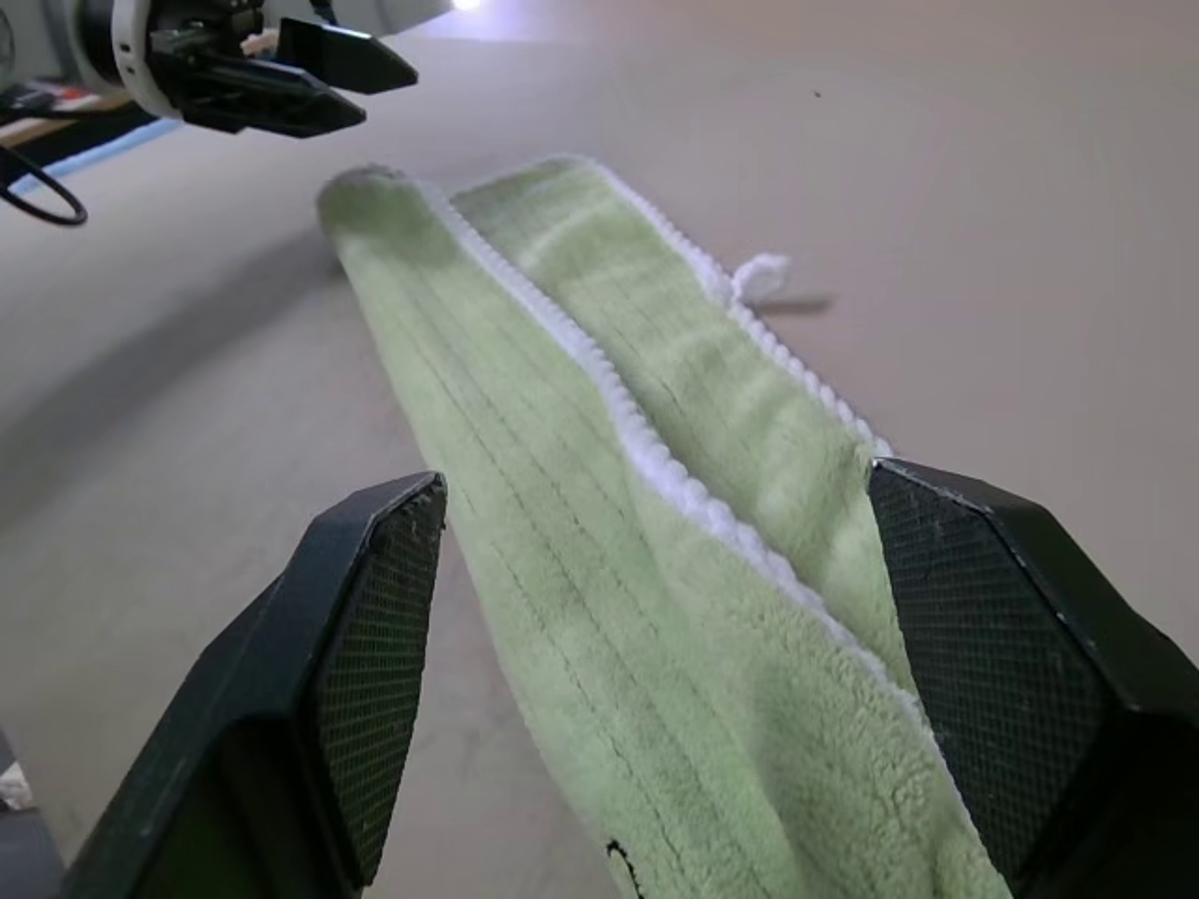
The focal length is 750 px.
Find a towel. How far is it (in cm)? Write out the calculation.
Pixel: (660, 510)
Edge pixels: (486, 611), (870, 455)
Size in the image = √((870 - 486)² + (611 - 455)²) = 414 px
Actual size ≈ 12.0 cm
Depth = focal length · actual size / size in the image = 750 · 12.0 / 414 = 21.7 cm
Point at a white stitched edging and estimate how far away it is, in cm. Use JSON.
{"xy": [613, 392], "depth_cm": 25.0}
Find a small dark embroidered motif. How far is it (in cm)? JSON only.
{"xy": [613, 847], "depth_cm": 14.8}
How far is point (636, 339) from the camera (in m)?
0.289
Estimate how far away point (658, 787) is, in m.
0.153
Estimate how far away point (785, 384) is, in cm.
25.1
